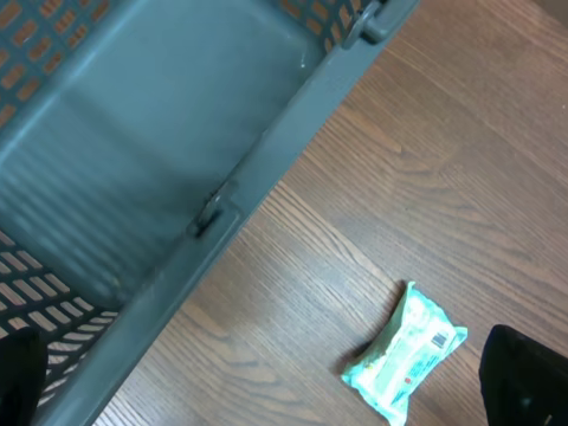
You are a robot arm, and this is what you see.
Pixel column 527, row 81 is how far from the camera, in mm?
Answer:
478
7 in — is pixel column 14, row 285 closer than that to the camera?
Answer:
no
